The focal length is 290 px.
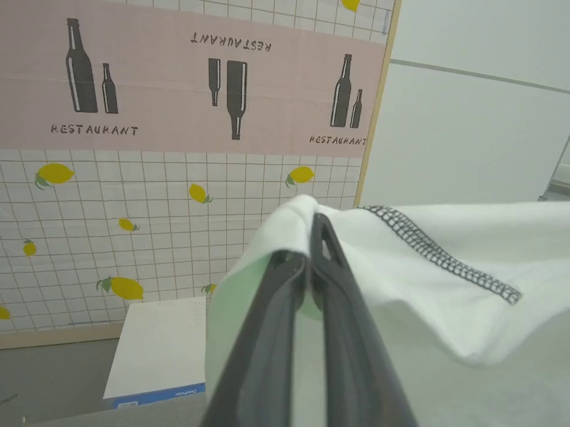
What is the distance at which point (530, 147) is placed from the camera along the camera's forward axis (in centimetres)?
109.5

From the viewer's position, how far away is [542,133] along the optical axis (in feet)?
3.591

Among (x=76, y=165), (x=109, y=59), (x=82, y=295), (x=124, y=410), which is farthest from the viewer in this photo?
(x=82, y=295)

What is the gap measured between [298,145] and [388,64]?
326 millimetres

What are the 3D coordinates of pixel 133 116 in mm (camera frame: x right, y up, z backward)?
(-345, 223, -666)

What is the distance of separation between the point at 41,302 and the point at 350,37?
3.624 feet

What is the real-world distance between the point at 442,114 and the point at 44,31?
3.427ft

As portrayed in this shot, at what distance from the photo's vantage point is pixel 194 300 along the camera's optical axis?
3.094ft

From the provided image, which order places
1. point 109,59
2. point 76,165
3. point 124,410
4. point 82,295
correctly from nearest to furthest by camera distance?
point 124,410 → point 109,59 → point 76,165 → point 82,295

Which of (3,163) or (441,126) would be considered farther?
(441,126)

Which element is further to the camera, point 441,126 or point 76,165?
point 441,126

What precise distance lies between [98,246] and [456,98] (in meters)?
1.161

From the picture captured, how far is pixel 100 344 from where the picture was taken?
0.936 m

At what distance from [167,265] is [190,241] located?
10.3 cm

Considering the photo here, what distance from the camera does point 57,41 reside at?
566 millimetres

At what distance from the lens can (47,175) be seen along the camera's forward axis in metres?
0.677

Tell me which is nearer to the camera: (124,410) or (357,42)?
(124,410)

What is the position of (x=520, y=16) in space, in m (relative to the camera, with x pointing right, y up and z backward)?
(0.729, 0.612, -0.822)

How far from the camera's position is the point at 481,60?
0.862m

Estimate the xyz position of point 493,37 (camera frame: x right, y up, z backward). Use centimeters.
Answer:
(64.3, 54.4, -83.6)

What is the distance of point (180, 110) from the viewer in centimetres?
68.4

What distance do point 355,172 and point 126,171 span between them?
2.049 feet

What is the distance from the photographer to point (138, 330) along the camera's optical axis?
0.828 meters
